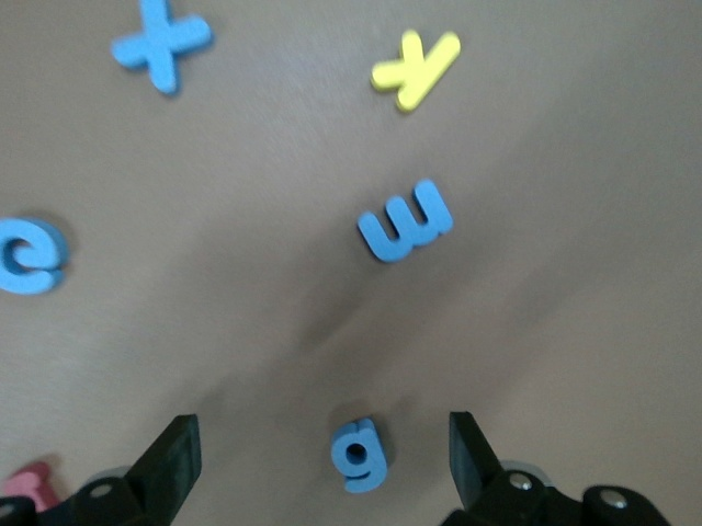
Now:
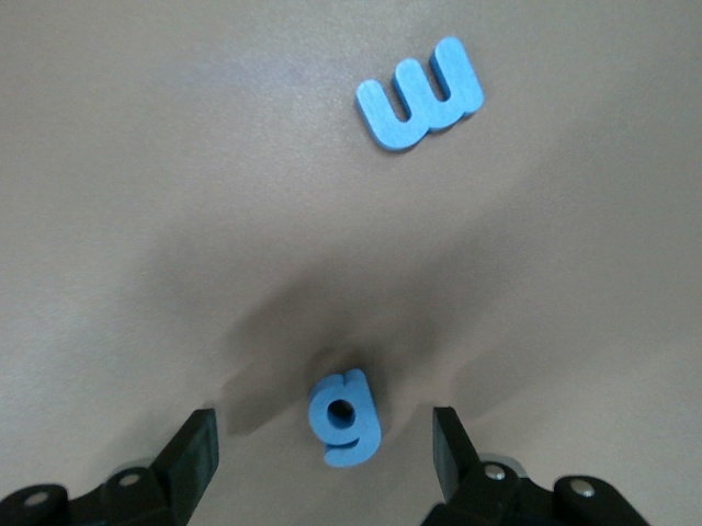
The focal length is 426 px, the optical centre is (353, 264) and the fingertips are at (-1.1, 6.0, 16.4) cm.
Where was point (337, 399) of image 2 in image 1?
[353, 442]
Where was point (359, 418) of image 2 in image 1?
[369, 456]
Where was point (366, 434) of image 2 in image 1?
[375, 467]
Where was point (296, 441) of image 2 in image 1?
[322, 474]
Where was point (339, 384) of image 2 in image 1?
[354, 431]
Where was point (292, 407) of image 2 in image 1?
[318, 449]
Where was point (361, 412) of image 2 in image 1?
[371, 451]
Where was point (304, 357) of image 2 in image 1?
[326, 411]
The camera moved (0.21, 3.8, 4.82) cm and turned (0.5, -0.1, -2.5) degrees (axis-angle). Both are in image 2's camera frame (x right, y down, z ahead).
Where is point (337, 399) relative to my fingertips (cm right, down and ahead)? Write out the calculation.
Match in image 1: (353, 442)
Lens distortion: small
With the camera's turn undone = (353, 442) rotated by (-0.5, 0.1, 2.5) degrees = (346, 446)
Shift in y = 446 - 399 = 47 px
Pixels from centre = 446 - 264 = 182 px
Depth = (focal length · move down - pixels from centre · move ahead) / shift = (426 · 3.8 - 182 · 4.82) / 47 = (1618.8 - 877.24) / 47 = 741.56 / 47 = 15.8 cm
Right of the camera = (x - centre x) · depth / focal length = (337 - 353) · 15.8 / 426 = -0.6 cm
Down from the camera = (y - centre y) · depth / focal length = (399 - 264) · 15.8 / 426 = 5.0 cm
From the fingertips = (right, down, depth) - fingertips = (-0.6, 5.0, 15.8) - (-1.1, 6.0, 16.4) = (0.5, -1.0, -0.6) cm
Between the fingers? maybe
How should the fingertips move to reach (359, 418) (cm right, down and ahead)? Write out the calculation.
Match in image 1: (369, 456)
Lens distortion: small
With the camera's turn undone = (369, 456) rotated by (-0.5, 0.1, 2.5) degrees = (361, 461)
Shift in y = 461 - 418 = 43 px
Pixels from centre = 461 - 264 = 197 px
Depth = (focal length · move down - pixels from centre · move ahead) / shift = (426 · 3.8 - 197 · 4.82) / 43 = (1618.8 - 949.54) / 43 = 669.26 / 43 = 15.6 cm
Right of the camera = (x - centre x) · depth / focal length = (359 - 353) · 15.6 / 426 = 0.2 cm
Down from the camera = (y - centre y) · depth / focal length = (418 - 264) · 15.6 / 426 = 5.6 cm
From the fingertips = (right, down, depth) - fingertips = (0.2, 5.6, 15.6) - (-1.1, 6.0, 16.4) = (1.3, -0.4, -0.8) cm
Between the fingers? yes
